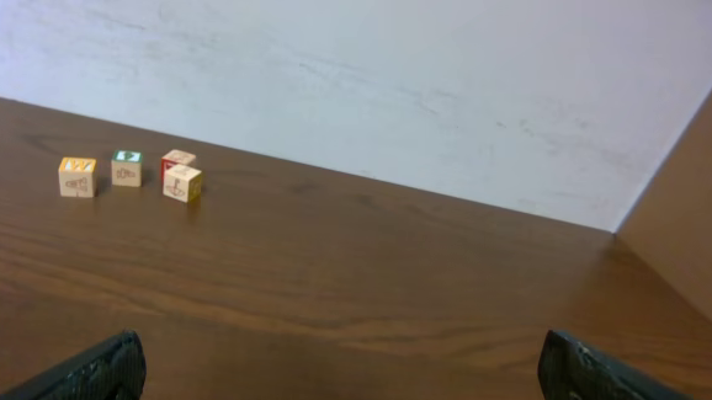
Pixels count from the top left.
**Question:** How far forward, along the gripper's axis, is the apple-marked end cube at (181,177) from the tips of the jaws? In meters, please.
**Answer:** around 0.347 m

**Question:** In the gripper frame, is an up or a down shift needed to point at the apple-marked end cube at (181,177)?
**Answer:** down

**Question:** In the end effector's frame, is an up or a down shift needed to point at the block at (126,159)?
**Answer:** down

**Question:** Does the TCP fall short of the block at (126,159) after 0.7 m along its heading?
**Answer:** nope

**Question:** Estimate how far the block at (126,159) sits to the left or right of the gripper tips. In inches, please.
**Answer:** 9.1 in to the left

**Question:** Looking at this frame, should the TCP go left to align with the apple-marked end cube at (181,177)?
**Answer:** yep

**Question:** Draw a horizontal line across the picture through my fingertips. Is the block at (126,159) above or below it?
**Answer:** above

